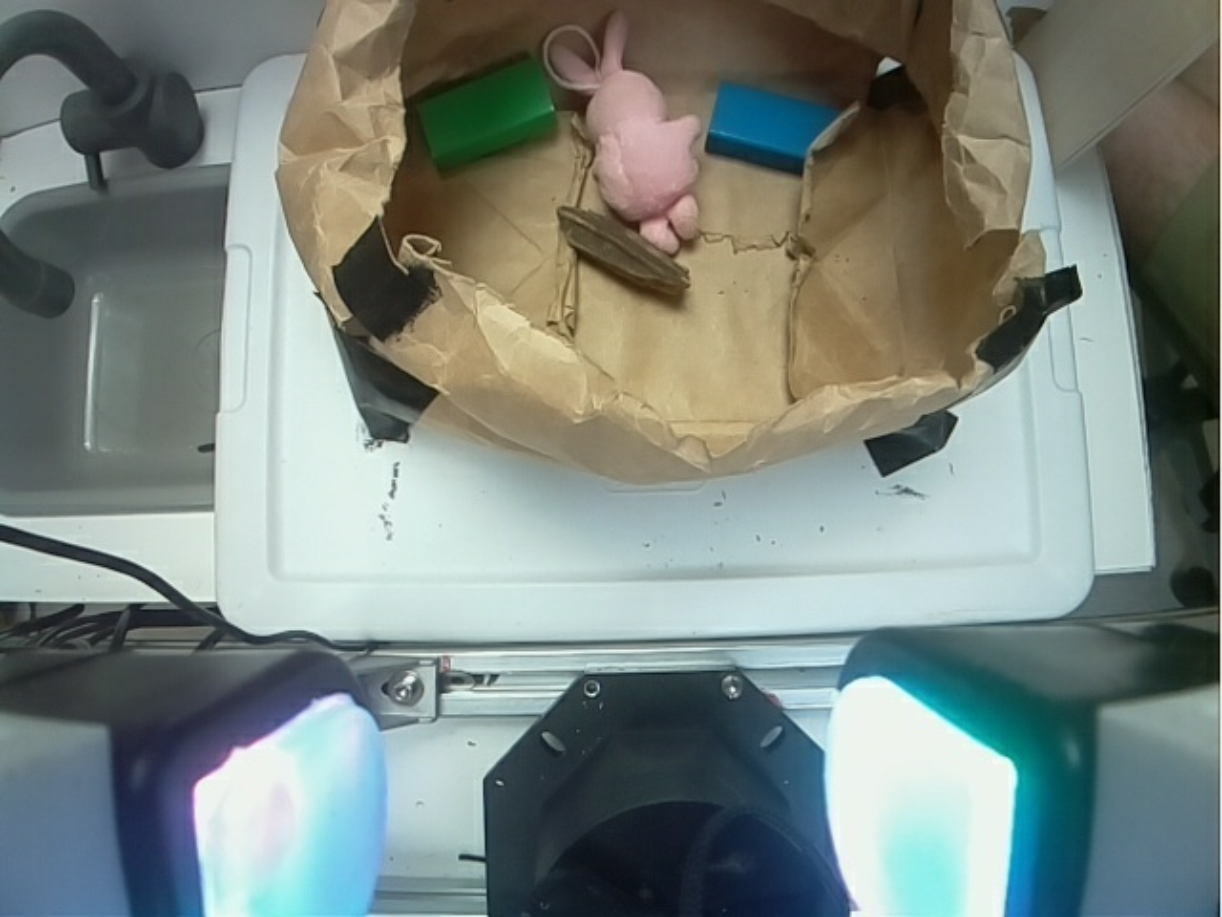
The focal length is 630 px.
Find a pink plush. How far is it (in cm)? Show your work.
Position in the image: (646, 167)
Edge pixels: (603, 50), (686, 239)
Apparent size = √((686 − 603)² + (239 − 50)²) = 206 px
Actual size ≈ 9.1 cm
Distance = focal length × actual size / apparent size = 630 × 9.1 / 206 = 27.8 cm
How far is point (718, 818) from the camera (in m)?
0.193
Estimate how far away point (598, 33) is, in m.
0.279
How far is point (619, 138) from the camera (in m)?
0.271
